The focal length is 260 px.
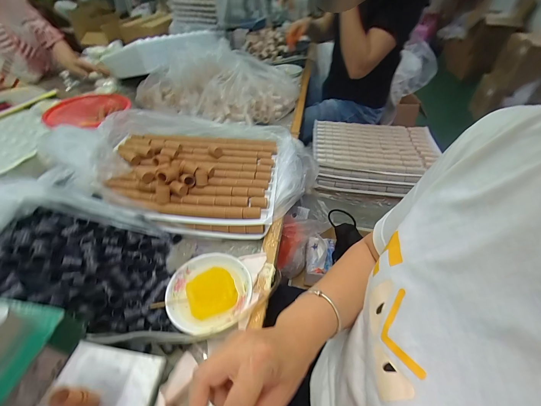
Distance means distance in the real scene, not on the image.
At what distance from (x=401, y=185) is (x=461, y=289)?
2.458 feet

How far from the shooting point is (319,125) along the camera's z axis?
103.3cm

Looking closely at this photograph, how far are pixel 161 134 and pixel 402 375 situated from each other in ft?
2.52

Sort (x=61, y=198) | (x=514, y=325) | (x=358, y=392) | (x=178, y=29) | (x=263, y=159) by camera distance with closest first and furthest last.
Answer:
1. (x=514, y=325)
2. (x=358, y=392)
3. (x=61, y=198)
4. (x=263, y=159)
5. (x=178, y=29)

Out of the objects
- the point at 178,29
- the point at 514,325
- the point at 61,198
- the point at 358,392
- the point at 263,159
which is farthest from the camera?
the point at 178,29

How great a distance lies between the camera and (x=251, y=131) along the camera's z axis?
0.69m

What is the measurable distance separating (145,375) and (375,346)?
271 mm

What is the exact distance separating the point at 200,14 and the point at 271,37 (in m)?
0.46

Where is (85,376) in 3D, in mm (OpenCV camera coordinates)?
(-224, 210, 309)

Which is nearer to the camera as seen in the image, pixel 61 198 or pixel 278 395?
pixel 278 395

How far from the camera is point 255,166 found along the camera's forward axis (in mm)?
611

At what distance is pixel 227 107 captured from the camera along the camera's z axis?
30.97 inches

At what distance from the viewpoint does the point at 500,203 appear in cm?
18.6

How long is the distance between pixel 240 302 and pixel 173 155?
404 millimetres

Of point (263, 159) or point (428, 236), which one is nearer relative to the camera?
point (428, 236)

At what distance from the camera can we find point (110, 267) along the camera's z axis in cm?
40.2

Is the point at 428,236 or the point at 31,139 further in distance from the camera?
the point at 31,139

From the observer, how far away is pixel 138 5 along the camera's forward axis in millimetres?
1413

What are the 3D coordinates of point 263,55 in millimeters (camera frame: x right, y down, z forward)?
(-35, -769, 1331)

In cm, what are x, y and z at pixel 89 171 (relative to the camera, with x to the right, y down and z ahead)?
(-36.4, -6.4, 51.6)

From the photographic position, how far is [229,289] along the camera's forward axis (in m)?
0.42

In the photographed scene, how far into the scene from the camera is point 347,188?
89.9 centimetres

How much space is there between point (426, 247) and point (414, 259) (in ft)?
0.05
